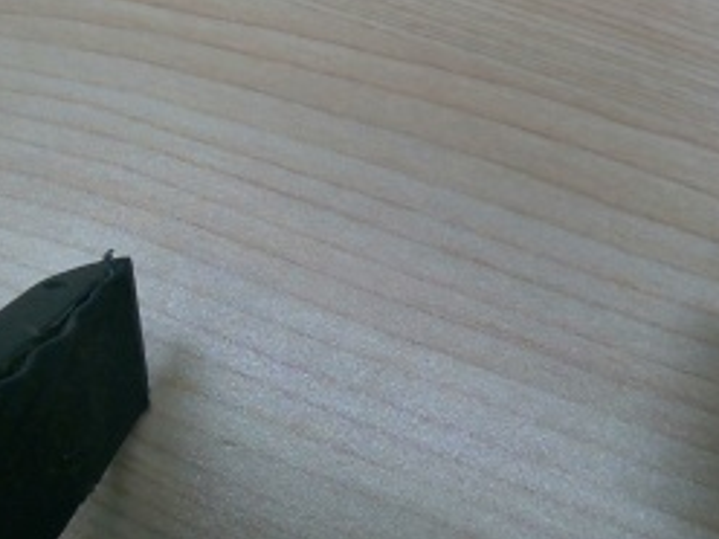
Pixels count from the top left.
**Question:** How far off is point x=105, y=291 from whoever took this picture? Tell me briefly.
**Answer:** Somewhere near 3.0 inches.

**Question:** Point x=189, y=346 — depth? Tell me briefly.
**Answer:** Point x=189, y=346 sits about 4.0 inches away.

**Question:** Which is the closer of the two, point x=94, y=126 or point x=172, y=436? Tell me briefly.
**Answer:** Closer: point x=172, y=436

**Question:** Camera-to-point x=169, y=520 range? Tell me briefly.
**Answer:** Approximately 3.6 inches.

